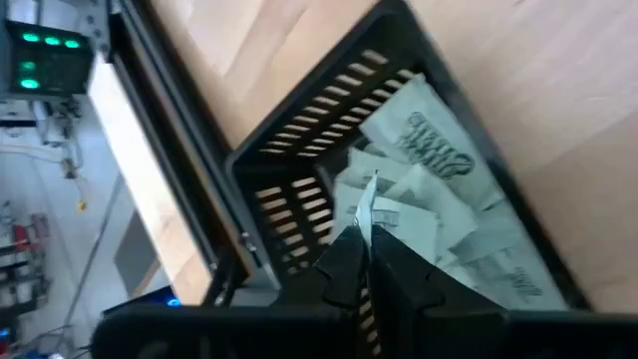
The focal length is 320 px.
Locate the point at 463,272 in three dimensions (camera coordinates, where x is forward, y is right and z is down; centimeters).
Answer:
(14.1, 6.2, 3.9)

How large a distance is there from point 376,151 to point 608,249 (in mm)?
98

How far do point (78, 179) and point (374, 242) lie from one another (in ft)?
13.995

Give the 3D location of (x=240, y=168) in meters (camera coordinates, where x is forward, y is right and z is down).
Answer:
(0.164, -0.041, -0.008)

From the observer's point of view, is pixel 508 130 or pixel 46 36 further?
pixel 46 36

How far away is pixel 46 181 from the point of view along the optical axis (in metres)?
3.909

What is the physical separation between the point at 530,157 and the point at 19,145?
549.3 centimetres

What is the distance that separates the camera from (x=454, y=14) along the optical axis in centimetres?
13.9

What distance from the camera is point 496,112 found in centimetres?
13.4

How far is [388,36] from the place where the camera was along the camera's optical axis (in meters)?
0.112

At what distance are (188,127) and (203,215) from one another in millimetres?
74

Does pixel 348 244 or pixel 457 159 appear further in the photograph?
pixel 457 159

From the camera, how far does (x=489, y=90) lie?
0.135 metres

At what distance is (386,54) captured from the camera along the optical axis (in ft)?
0.402

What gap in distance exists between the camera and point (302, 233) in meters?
0.174

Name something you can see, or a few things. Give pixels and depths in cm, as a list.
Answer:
- bin (300, 189): 18.5 cm

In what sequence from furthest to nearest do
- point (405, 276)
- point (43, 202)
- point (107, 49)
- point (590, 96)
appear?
1. point (43, 202)
2. point (107, 49)
3. point (590, 96)
4. point (405, 276)

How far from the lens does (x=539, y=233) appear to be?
11.4 cm
